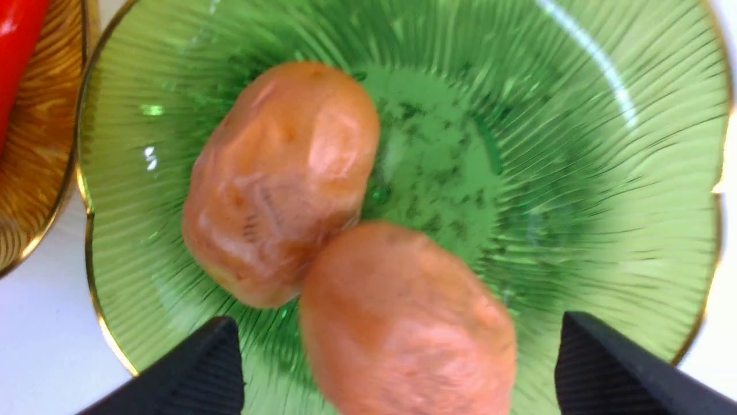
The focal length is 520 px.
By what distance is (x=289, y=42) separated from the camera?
21.9cm

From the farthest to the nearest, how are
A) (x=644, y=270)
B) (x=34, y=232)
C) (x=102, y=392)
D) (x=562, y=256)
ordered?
(x=102, y=392), (x=34, y=232), (x=562, y=256), (x=644, y=270)

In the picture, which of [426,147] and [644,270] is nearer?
[644,270]

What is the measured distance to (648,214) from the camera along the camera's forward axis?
0.636ft

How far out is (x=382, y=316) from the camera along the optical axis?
0.149 m

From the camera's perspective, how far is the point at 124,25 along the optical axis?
20.1 centimetres

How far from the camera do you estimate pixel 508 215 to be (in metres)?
0.221

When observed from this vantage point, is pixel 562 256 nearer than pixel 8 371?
Yes

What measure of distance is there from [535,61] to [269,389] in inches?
7.25

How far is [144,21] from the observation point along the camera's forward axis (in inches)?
7.94

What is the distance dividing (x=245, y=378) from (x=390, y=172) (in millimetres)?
117

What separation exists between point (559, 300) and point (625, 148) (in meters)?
0.067

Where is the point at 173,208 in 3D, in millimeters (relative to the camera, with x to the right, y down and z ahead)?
(-94, -4, 239)

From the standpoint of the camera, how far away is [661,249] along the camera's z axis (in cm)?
19.1

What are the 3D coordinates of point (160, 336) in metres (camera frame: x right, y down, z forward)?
(-0.098, 0.053, 0.235)

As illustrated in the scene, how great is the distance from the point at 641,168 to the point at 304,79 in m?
0.126

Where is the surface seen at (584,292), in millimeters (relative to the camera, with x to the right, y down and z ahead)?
(83, 31, 213)

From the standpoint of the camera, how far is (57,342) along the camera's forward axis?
280mm

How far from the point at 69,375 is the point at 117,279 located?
94mm

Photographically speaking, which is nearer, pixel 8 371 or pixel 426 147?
pixel 426 147

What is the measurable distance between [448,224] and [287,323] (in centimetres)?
9.0

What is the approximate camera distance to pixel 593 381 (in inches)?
3.94

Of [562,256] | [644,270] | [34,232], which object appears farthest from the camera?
[34,232]
